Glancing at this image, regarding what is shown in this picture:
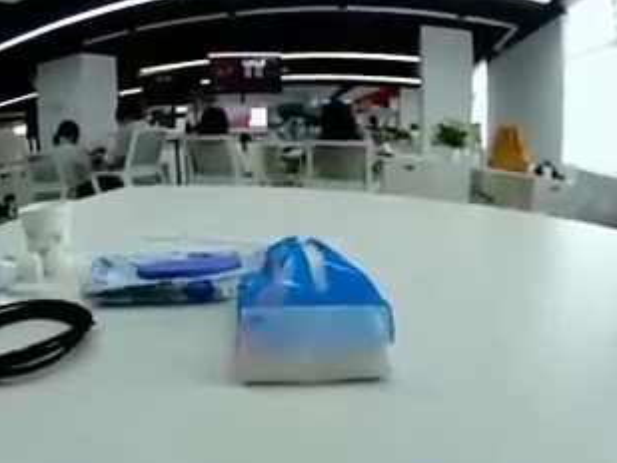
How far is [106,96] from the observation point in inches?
202.73

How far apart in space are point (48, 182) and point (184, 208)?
3.230 m

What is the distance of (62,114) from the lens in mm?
4824

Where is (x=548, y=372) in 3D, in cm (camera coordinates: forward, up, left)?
(29.1, -10.1, -20.1)

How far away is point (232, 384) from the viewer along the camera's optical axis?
10.25 inches

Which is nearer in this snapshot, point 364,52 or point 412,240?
point 412,240

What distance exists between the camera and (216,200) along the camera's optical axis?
3.341 feet

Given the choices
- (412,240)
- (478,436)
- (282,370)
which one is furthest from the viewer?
(412,240)

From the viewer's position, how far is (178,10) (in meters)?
4.624

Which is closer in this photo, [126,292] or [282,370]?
[282,370]

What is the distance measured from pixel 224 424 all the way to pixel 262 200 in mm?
821

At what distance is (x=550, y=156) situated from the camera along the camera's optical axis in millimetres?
4187

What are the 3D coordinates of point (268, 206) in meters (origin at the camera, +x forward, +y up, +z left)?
(0.946, 0.056, 0.088)

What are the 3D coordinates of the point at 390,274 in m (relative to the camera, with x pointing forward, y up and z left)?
(0.508, -0.050, -0.100)

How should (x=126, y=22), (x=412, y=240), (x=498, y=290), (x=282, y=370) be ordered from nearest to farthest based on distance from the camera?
1. (x=282, y=370)
2. (x=498, y=290)
3. (x=412, y=240)
4. (x=126, y=22)

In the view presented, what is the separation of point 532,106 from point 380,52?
7.208 feet

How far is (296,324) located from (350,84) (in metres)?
5.945

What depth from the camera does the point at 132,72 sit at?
530.2cm

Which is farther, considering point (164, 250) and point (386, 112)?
point (386, 112)

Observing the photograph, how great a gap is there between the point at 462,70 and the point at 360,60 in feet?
4.711

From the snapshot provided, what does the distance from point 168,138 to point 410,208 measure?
2.607 meters

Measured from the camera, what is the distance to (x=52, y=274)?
1.505 ft

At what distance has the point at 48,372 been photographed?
0.249 metres
